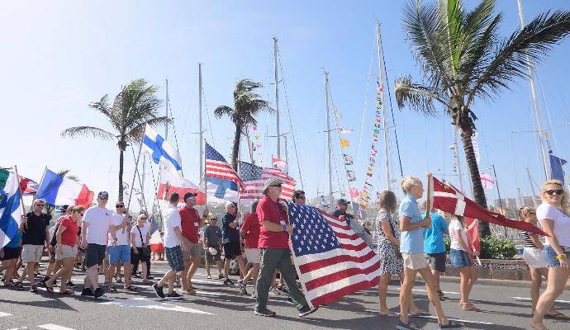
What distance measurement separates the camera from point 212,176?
1494 centimetres

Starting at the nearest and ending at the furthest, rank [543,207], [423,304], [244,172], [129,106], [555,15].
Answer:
[543,207] → [423,304] → [555,15] → [244,172] → [129,106]

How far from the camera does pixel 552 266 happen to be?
17.5 ft

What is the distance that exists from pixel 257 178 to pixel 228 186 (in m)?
1.89

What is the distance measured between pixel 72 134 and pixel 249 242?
19233 mm

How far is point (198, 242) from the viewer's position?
9.71 m

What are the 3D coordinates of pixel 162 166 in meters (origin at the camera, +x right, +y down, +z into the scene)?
(-3.74, 0.04, 14.33)

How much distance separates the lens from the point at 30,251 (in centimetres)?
1012

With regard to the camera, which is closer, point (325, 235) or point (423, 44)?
point (325, 235)

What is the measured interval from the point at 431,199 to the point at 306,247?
6.96 feet

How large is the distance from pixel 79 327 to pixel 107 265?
21.4 ft

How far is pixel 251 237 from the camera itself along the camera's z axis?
9.41 metres

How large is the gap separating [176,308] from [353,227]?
128 inches

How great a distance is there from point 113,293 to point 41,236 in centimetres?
222

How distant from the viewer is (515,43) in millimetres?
13172

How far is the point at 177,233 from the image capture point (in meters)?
8.38

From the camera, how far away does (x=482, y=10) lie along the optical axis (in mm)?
13523

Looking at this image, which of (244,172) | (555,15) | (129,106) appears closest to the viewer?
(555,15)

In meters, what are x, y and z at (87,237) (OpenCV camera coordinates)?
(-3.65, 1.34, 8.71)

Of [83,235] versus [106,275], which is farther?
[106,275]

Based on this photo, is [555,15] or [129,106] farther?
[129,106]

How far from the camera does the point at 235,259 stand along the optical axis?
520 inches

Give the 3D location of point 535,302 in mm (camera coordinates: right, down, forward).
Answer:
(3483, 1911, 6523)
